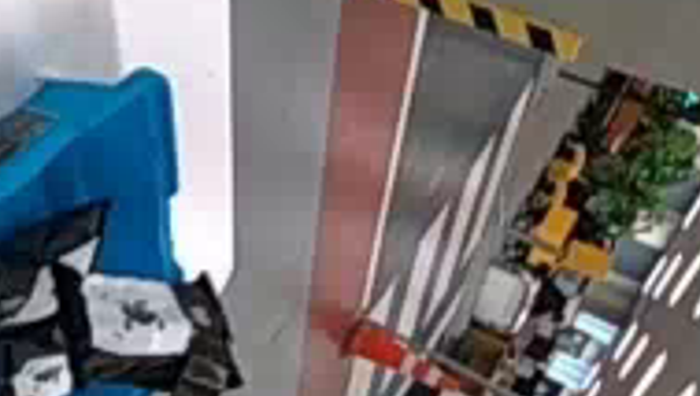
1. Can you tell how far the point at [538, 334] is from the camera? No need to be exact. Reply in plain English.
Looks like 10.2 m.
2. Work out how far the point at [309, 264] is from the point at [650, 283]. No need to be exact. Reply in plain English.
Looks like 7.4 m.
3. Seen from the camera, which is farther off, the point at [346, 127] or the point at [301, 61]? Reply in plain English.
The point at [346, 127] lies farther out.
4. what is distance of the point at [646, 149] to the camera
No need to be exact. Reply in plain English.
The camera is 10.4 m from the point at [646, 149].
